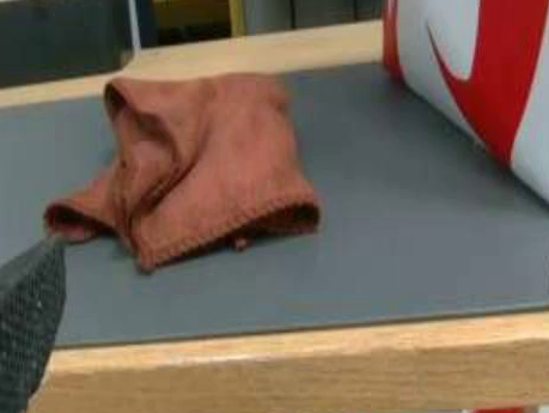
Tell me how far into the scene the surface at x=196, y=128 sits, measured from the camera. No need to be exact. 13 inches
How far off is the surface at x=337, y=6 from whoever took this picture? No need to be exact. 102 inches
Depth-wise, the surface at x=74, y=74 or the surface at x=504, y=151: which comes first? the surface at x=504, y=151
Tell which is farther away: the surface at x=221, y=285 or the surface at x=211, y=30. the surface at x=211, y=30
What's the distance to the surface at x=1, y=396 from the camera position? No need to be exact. 4 inches
